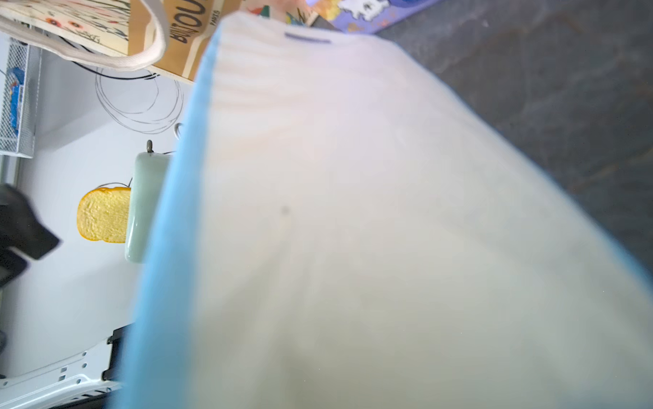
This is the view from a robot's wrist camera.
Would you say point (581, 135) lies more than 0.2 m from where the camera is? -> No
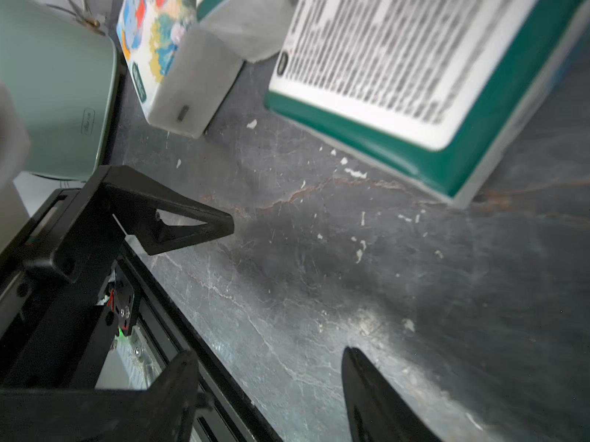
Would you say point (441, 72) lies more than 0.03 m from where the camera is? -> Yes
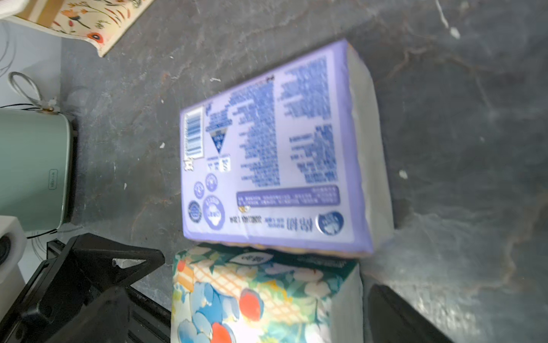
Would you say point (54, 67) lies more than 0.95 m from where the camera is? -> No
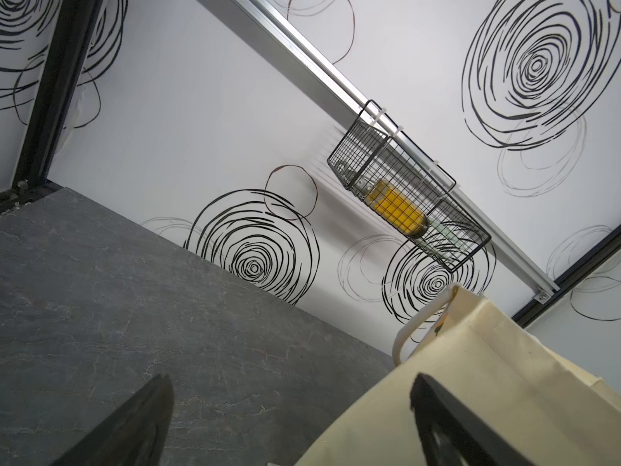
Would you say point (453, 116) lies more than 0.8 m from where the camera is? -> No
